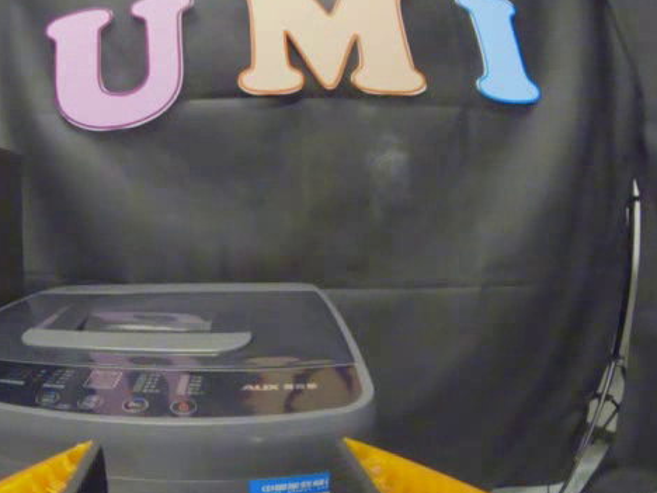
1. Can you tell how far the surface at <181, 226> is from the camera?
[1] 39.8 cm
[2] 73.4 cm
2
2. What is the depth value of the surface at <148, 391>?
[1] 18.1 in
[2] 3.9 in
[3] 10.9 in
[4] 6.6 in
3
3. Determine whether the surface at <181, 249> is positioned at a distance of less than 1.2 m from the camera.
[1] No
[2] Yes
2
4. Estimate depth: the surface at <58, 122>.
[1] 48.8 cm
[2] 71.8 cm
2
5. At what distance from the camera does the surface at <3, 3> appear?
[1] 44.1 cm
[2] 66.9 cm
2
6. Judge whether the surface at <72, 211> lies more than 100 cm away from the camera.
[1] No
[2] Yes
1
